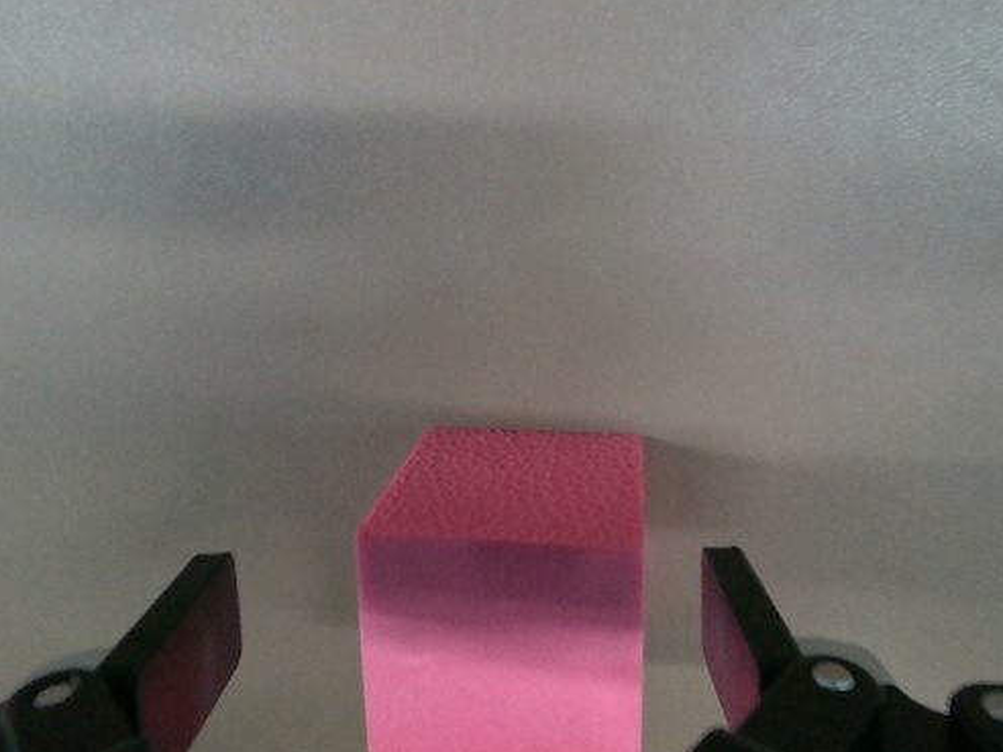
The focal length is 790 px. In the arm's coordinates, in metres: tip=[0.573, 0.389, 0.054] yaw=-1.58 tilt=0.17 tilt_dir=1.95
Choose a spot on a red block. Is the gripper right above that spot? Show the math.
Red block: pixel (508, 587)
Where the gripper would land: (472, 561)
Offset right in the picture ≈ 0.008 m
Offset up in the picture ≈ -0.005 m
Picture right, in the arm's axes = (cos(yaw), sin(yaw)) = (cos(-1.58), sin(-1.58)) = (-0.009, -1.000)
Picture up, in the arm's axes = (-sin(yaw), cos(yaw)) = (1.000, -0.009)
Move = offset right × picture right + offset up × picture up = 0.008 × (-0.009, -1.000) + (-0.005) × (1.000, -0.009) = (-0.005, -0.008) m
Target = tip + move = (0.573, 0.389) + (-0.005, -0.008) = (0.568, 0.381) m
Length of the move = √((-0.005)² + (-0.008)²) = 0.009 m
Lined up (within 0.02 m)? 0.009 < 0.02, so yes
